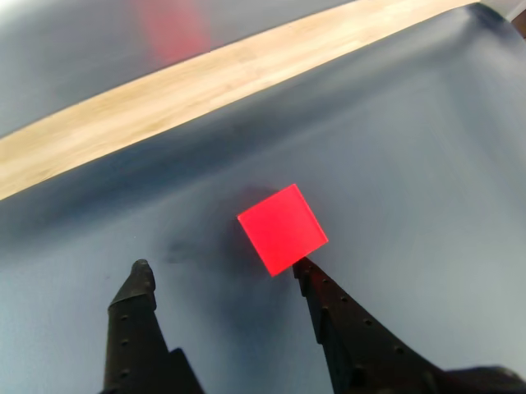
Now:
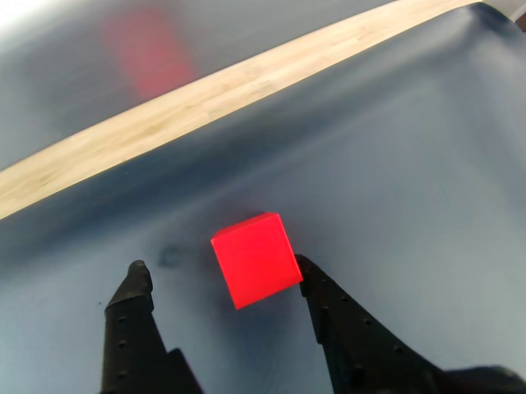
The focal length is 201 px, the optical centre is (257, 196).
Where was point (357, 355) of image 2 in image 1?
on the gripper
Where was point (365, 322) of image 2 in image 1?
on the gripper
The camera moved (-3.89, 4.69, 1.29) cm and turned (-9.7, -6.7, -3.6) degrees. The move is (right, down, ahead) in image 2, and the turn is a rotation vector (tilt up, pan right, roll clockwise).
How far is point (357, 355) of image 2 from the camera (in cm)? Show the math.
In image 1: it moves with the camera, so can't triangulate
Estimated depth ≈ 6.1 cm
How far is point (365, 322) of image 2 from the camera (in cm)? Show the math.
In image 1: it moves with the camera, so can't triangulate
Estimated depth ≈ 7.3 cm
